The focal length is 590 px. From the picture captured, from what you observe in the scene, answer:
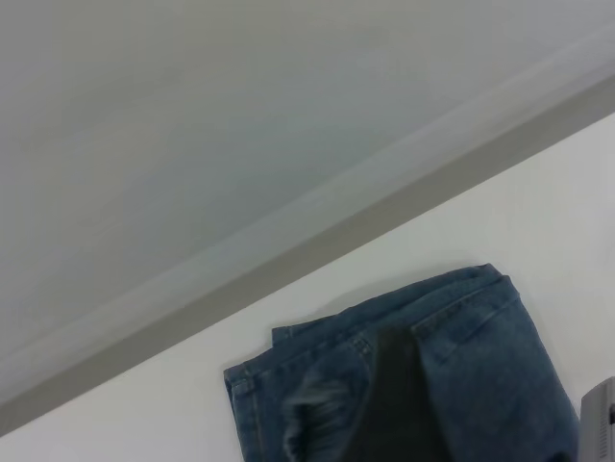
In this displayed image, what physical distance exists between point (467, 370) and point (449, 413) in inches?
1.60

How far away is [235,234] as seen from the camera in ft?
1.798

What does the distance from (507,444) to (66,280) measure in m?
0.385

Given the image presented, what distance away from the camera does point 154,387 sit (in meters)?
0.539

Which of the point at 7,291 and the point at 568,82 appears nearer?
the point at 7,291

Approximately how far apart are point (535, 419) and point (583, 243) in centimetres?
17.2

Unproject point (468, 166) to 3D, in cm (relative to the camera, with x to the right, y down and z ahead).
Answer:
(16.3, -7.5, 62.3)

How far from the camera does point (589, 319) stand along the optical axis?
53.4 centimetres

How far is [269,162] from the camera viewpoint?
48.2cm

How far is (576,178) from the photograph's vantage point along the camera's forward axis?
1.916 feet

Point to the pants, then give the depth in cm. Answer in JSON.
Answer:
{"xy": [479, 366], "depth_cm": 51.5}

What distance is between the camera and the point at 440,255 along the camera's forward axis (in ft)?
1.846

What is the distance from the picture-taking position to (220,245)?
549mm

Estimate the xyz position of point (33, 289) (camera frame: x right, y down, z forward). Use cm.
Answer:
(-22.1, 4.1, 46.8)

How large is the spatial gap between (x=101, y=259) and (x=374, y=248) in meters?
0.249

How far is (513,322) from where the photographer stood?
1.744 feet
